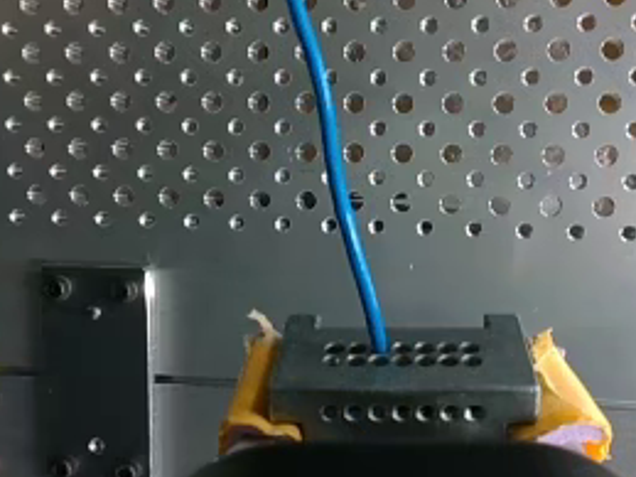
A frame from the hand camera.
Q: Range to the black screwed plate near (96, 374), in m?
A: 0.334
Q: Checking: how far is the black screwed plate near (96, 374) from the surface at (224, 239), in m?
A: 0.083
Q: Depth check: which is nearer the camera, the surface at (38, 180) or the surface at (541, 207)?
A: surface at (541, 207)
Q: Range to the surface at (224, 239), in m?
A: 0.319
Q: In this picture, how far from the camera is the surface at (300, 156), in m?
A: 0.311
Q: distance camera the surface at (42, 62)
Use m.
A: 0.331
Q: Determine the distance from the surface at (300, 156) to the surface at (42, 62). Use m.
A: 0.118
